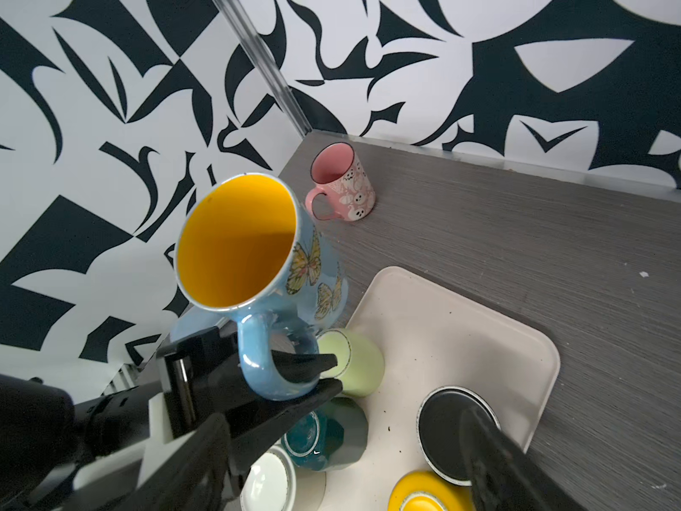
Someone ordered these by distance from the lens, farthest first: the dark green mug near (326, 431), then the blue mug near (309, 270). Is that wrong or correct?

Correct.

Is `depth(the white mug near (267, 482)) - depth(the blue mug near (309, 270))` negative or positive?

Positive.

If a printer prints this photo starting from its top edge, which of the pale green mug near (354, 363) or the white mug near (267, 482) gets printed first?

The pale green mug.

